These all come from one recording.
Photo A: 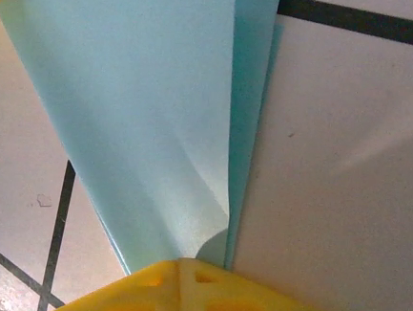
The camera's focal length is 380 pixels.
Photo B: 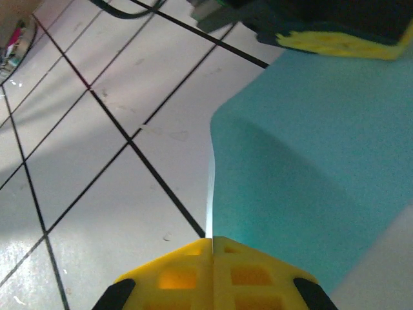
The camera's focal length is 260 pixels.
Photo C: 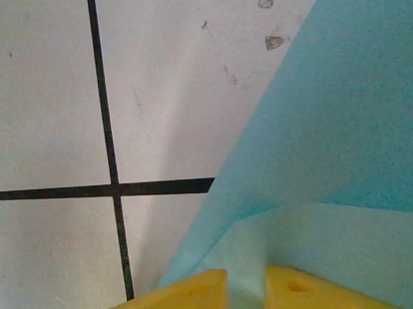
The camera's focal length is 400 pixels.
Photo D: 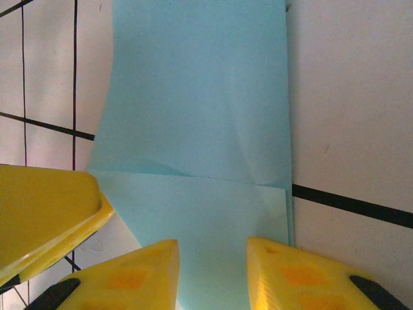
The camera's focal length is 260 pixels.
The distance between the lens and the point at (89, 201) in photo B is 19.0 centimeters.
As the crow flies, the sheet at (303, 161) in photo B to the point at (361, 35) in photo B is 6.0 centimeters.
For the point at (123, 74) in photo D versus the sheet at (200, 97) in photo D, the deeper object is the point at (123, 74) in photo D.
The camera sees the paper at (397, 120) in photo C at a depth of 6.8 centimeters.
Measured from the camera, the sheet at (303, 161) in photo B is 12.8 centimeters away.
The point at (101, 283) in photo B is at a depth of 15.7 centimeters.
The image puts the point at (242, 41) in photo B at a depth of 18.0 centimeters.
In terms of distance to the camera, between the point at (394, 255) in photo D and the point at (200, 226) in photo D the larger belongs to the point at (200, 226) in photo D.
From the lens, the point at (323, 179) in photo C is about 7.8 centimeters away.
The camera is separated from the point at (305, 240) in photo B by 11.4 centimeters.
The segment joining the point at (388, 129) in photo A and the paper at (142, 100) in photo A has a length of 5.4 centimeters.
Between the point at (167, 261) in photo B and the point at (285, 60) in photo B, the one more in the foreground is the point at (167, 261) in photo B.
